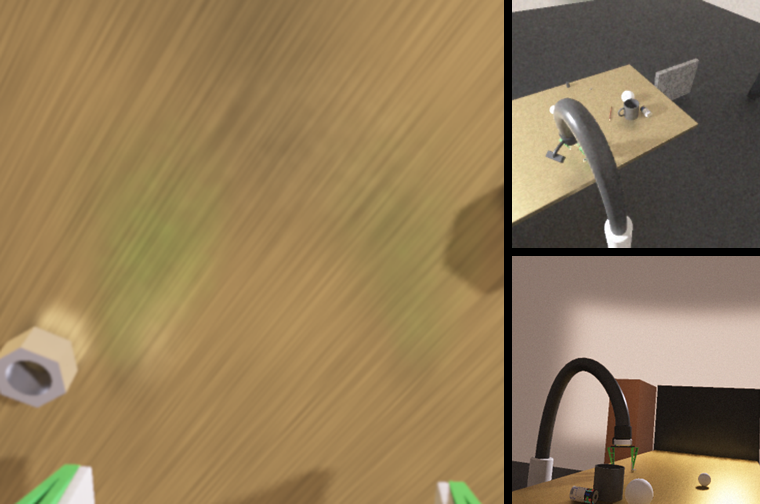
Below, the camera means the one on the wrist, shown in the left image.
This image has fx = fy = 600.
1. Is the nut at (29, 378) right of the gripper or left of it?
Looks like left.
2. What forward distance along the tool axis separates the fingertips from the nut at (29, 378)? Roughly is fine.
1 centimetre from the fingertips.
